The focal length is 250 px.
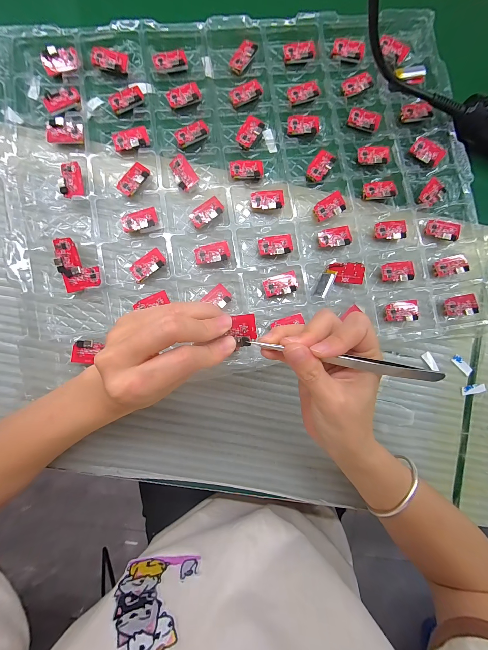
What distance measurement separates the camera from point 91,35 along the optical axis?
0.26 metres

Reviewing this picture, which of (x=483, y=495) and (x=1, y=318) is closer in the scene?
(x=1, y=318)

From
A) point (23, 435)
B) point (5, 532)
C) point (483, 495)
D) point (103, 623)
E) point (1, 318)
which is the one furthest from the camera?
point (5, 532)

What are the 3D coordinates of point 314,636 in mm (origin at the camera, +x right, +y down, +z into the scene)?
(47, 207, 165)

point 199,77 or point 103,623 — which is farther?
point 199,77

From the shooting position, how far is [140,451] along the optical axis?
0.834 ft

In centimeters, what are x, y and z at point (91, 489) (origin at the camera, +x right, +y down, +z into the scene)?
(-58.6, 63.5, 95.6)

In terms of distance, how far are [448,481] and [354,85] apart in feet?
1.51

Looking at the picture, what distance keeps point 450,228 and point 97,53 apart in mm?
427

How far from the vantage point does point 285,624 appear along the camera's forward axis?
0.564ft

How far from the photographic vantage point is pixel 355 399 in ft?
0.56

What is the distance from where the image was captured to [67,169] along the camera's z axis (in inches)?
9.69

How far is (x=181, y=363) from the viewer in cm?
14.4

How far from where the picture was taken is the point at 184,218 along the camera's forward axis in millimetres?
267

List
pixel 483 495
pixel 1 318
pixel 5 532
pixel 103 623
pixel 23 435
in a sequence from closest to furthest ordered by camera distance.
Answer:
pixel 103 623 → pixel 23 435 → pixel 1 318 → pixel 483 495 → pixel 5 532

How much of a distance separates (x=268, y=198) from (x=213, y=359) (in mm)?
195

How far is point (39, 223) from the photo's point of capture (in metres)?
0.24

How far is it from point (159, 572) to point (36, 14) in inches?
30.16

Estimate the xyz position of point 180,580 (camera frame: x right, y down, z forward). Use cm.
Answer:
(-4.6, 18.6, 18.1)

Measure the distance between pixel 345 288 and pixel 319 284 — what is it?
3.3cm

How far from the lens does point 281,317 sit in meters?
0.26

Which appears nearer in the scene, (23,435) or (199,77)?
(23,435)

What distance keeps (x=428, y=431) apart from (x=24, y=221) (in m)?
0.47
